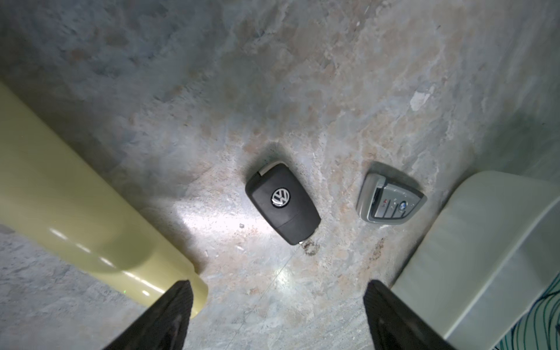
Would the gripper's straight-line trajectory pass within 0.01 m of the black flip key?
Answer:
no
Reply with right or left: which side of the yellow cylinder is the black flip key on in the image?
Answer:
right
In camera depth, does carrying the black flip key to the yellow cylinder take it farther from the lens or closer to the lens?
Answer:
closer
